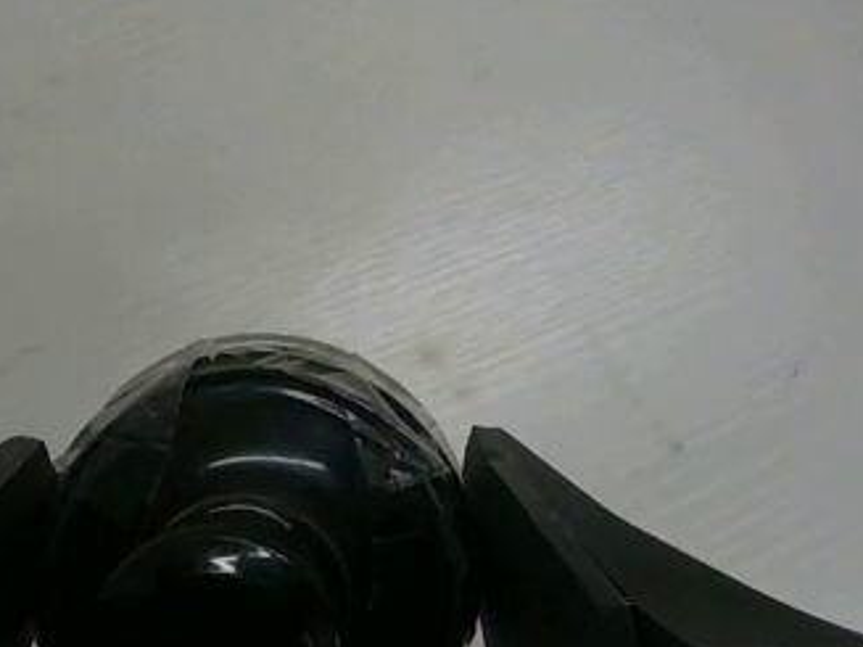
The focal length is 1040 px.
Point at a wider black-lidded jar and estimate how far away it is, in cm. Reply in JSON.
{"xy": [254, 619], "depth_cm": 9.9}
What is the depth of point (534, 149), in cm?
28.3
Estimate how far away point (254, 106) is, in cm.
29.0
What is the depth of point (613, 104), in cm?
28.5
